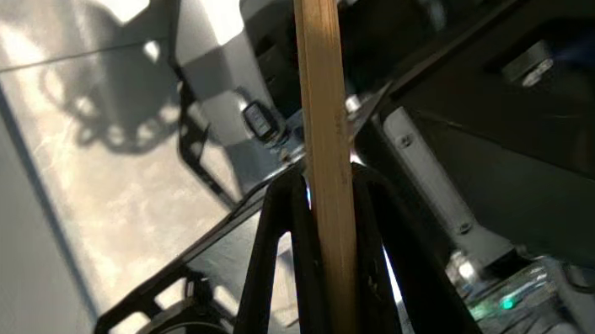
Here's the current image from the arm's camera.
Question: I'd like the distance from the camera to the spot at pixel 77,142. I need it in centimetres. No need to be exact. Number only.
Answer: 89

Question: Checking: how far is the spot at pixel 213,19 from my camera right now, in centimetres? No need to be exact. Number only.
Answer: 60

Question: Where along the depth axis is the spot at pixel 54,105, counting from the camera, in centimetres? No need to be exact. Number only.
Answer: 85

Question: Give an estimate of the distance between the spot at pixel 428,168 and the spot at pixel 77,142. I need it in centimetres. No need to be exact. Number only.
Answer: 66

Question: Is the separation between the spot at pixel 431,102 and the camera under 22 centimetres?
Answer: No

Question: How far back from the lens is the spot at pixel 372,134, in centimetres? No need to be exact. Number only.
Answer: 42

